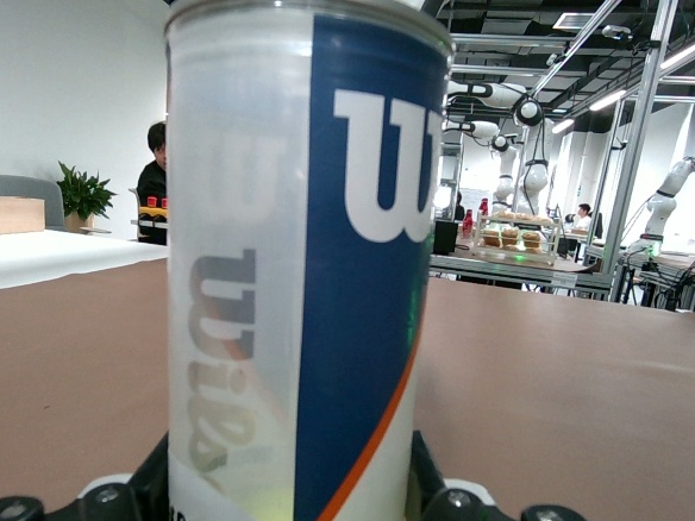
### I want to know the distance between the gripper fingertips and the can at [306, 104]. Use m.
0.127

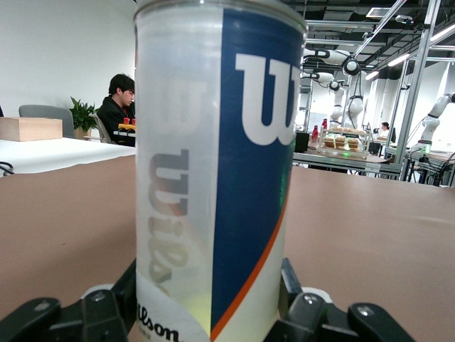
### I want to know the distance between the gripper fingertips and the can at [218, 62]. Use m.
0.126

